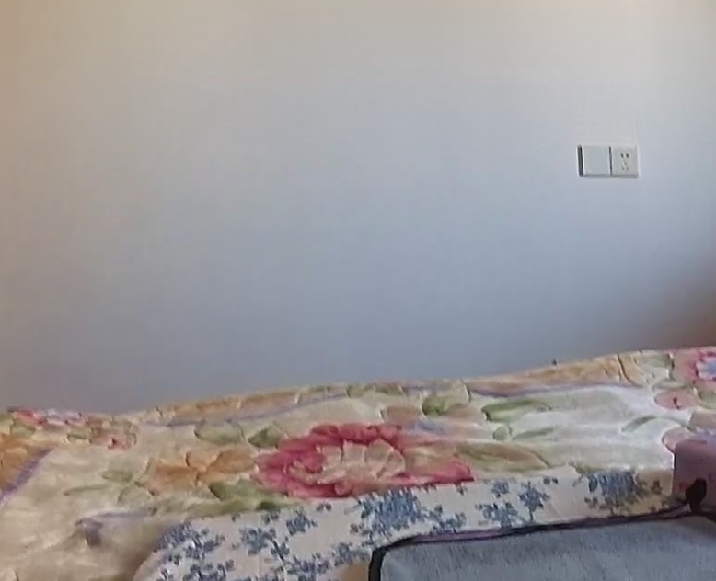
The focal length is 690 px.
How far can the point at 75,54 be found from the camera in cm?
177.1

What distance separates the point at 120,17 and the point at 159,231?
2.102ft

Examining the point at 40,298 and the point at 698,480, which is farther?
the point at 40,298

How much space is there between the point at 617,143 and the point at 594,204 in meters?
0.191

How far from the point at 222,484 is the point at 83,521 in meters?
0.180

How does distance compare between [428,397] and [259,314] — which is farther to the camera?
[259,314]

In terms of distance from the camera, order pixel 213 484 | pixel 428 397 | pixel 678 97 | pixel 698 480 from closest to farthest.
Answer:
pixel 698 480
pixel 213 484
pixel 428 397
pixel 678 97

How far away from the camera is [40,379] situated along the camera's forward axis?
6.140 feet

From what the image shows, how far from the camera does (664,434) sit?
815 mm

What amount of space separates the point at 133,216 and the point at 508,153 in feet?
3.357

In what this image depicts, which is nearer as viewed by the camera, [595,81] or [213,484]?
[213,484]

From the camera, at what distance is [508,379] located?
42.73 inches

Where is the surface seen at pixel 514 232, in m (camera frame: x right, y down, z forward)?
(0.419, -0.166, 1.829)

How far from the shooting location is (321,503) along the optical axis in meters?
0.660

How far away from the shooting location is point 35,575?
1.856 ft

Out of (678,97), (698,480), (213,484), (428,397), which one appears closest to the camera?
(698,480)

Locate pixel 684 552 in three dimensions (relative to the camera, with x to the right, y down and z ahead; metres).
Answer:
(0.256, 0.198, 0.464)

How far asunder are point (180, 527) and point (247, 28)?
149.0 centimetres

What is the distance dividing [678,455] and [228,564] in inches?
16.84

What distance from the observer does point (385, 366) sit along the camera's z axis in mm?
1865

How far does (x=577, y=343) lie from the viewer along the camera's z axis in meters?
1.852

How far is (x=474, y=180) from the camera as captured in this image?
181.6 cm

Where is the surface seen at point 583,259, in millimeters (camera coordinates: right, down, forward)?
(615, -100, 1831)
